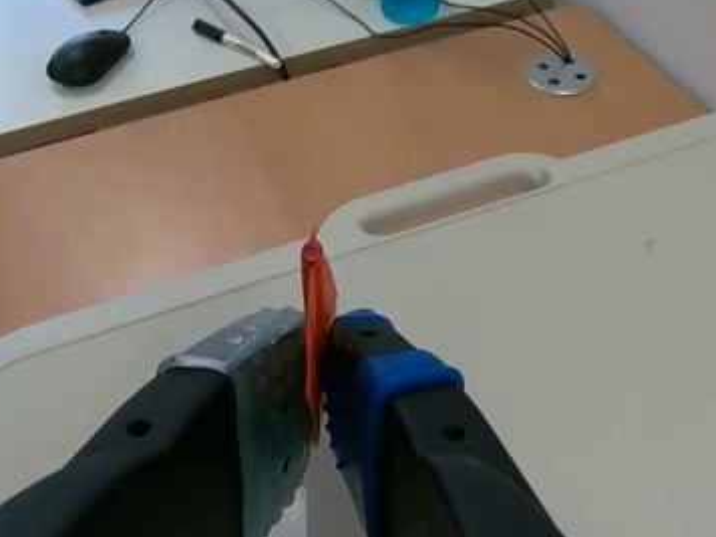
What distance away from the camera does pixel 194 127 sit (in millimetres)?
821

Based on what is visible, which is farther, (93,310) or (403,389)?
(93,310)

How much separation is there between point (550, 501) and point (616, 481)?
2.7 centimetres

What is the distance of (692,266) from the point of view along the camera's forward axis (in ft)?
1.17

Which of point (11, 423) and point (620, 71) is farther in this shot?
point (620, 71)

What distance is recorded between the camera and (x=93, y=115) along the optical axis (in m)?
0.84

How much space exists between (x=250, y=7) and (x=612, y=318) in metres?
0.73

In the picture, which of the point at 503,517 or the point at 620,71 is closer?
the point at 503,517

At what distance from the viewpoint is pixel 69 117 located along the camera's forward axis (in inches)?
32.78

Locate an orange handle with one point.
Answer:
[314, 314]

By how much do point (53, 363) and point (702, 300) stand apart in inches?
11.28

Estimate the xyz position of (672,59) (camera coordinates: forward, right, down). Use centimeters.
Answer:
(81.2, 32.6, -21.6)

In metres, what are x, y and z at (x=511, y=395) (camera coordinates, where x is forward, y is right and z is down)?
(0.319, 0.063, 0.052)

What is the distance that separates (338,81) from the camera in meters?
0.86

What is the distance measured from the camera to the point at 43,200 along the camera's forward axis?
0.76m

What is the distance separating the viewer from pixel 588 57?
85.8 centimetres

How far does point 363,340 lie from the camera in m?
0.12

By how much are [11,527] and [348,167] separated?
70.2 centimetres
